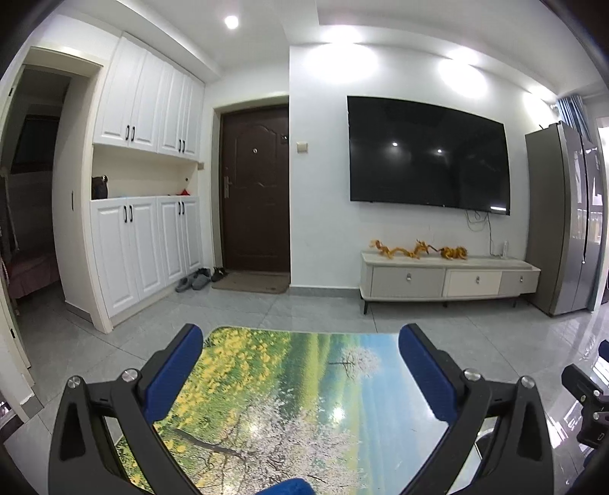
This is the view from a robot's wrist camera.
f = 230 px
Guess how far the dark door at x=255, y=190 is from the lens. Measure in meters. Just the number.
2.53

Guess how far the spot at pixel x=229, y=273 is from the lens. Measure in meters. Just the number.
2.63

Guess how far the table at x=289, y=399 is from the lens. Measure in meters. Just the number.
0.37

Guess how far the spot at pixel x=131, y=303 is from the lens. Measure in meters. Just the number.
1.45

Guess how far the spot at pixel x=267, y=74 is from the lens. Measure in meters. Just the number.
1.99

